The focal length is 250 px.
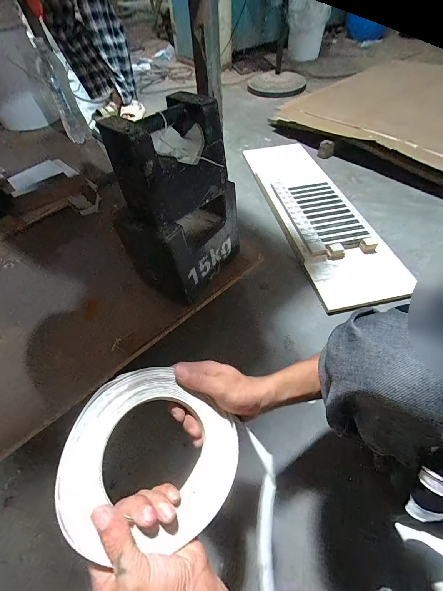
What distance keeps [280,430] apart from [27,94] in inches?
64.46

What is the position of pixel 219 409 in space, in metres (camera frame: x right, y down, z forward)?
(-0.002, 0.145, 0.316)

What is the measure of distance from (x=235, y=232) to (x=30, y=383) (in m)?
0.52

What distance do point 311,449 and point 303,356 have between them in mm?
208

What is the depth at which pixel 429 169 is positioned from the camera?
1.16 m

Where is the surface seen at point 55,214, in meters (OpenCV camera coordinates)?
(-0.504, -0.245, 0.759)

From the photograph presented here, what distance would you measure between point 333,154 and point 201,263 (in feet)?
4.04

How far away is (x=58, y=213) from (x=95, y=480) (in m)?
0.77

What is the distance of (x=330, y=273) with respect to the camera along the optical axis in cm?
79.2

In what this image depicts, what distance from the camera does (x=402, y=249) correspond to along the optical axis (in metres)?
0.88

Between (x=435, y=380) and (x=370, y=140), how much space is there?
56.70 inches

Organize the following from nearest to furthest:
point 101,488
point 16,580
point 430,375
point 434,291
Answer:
point 430,375, point 101,488, point 16,580, point 434,291

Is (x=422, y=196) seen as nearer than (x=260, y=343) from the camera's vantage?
No

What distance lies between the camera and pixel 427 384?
0.561ft

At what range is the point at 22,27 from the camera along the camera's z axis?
0.95 metres

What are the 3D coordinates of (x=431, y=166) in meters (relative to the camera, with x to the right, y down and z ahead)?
(0.975, -0.601, 1.158)

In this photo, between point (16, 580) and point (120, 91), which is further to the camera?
point (120, 91)

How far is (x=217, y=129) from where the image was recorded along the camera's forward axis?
390 mm

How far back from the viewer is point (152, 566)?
21.3cm

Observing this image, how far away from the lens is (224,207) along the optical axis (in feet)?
1.65

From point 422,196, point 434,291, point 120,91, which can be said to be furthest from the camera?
point 120,91

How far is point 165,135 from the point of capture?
15.54 inches

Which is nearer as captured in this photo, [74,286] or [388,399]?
[388,399]
